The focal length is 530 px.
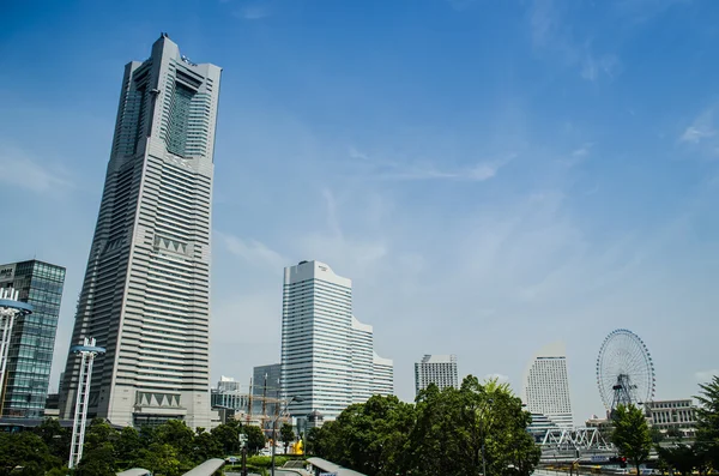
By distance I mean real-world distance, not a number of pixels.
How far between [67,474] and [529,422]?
148 ft

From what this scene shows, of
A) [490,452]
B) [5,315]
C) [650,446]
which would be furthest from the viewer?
[650,446]

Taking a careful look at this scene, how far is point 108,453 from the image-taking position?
65.6 m

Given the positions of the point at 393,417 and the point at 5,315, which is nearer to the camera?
the point at 5,315

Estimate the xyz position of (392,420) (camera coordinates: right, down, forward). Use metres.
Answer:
(4.47, 24.72, 71.38)

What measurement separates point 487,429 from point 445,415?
14.4 ft

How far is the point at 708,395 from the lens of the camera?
64750 millimetres

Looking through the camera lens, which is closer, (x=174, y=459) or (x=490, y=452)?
(x=490, y=452)

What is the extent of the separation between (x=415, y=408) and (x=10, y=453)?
46448mm

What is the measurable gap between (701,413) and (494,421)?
106ft

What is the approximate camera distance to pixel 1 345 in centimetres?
5641

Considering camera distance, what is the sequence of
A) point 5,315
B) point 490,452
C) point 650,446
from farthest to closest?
point 650,446 > point 5,315 > point 490,452

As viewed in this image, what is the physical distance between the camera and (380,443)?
7244 cm

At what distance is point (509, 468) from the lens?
5384 cm

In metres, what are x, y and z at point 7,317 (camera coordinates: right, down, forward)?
(-38.82, 8.73, 58.06)

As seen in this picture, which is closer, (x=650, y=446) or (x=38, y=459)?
(x=38, y=459)

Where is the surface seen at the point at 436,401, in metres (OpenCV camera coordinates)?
(7.94, 16.74, 54.03)

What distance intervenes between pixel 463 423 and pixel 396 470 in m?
16.3

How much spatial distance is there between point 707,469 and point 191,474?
222 feet

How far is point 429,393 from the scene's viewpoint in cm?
6097

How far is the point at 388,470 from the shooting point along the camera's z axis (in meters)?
63.8

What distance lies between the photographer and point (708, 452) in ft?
199

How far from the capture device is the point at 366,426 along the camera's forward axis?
77250mm
